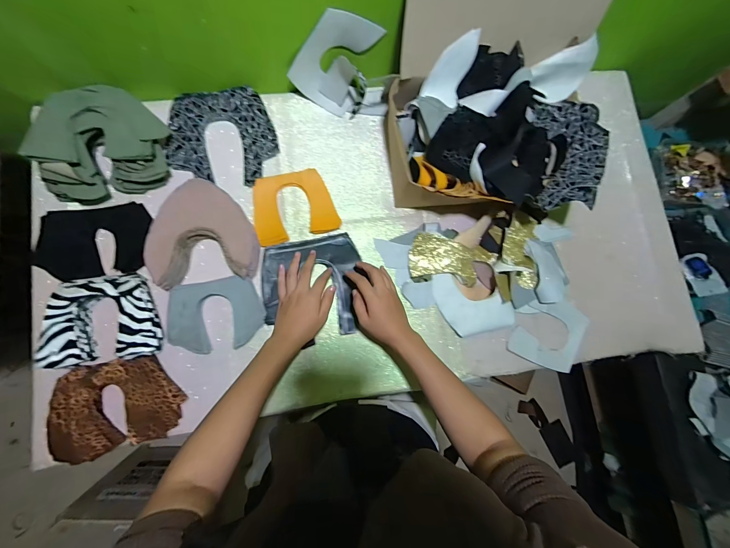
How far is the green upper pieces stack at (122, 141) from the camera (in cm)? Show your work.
Edges: (19, 150), (164, 151)
Physical size ≈ 24.6 cm
Size in pixels = sqrt((164 - 19)^2 + (151 - 150)^2) = 145 px
Focal length ≈ 310 px
Distance = focal length * physical size / size in pixels = 310 * 24.6 / 145 = 52.6 cm
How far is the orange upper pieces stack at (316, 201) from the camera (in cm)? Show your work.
Edges: (253, 221), (333, 202)
Physical size ≈ 15.4 cm
Size in pixels = sqrt((333 - 253)^2 + (221 - 202)^2) = 82 px
Distance = focal length * physical size / size in pixels = 310 * 15.4 / 82 = 58.2 cm
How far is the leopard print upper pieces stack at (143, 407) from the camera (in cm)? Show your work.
Edges: (47, 442), (187, 396)
Physical size ≈ 23.7 cm
Size in pixels = sqrt((187 - 47)^2 + (442 - 396)^2) = 147 px
Distance = focal length * physical size / size in pixels = 310 * 23.7 / 147 = 50.0 cm
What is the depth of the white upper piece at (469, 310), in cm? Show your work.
Edges: (436, 304), (512, 304)
Physical size ≈ 14.1 cm
Size in pixels = 512 - 436 = 76 px
Distance = focal length * physical size / size in pixels = 310 * 14.1 / 76 = 57.5 cm
